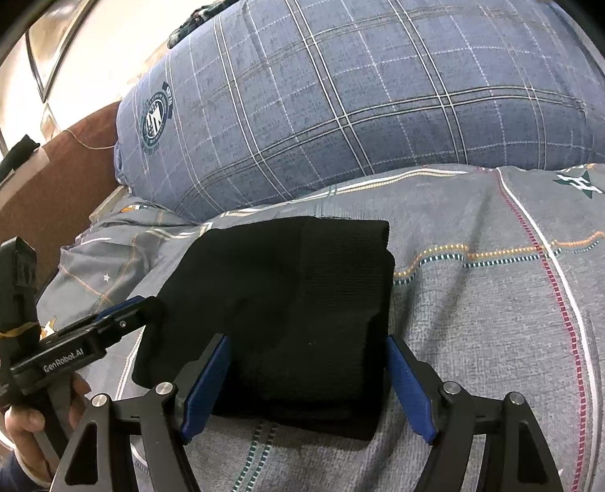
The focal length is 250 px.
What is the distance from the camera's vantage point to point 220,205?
490mm

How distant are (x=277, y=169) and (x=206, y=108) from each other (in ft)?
0.648

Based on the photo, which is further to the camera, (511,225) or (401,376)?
(511,225)

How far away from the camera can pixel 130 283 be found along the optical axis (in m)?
0.415

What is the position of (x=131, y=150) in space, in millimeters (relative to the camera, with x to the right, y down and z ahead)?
(-463, -277, 521)

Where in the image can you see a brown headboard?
[43, 197]

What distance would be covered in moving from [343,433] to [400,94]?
0.385 m

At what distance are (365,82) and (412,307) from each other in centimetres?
32.1

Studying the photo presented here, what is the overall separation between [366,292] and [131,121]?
0.719 m

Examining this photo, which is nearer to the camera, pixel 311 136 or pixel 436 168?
pixel 436 168

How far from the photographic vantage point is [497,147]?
0.259m

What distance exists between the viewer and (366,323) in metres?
0.107

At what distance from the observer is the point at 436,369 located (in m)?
0.107

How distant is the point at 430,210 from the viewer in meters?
0.220

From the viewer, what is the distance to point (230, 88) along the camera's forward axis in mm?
369

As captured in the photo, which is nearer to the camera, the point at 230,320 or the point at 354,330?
the point at 354,330

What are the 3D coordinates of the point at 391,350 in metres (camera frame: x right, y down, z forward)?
(0.040, 0.046, 0.099)

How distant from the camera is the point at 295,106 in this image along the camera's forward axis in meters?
0.349
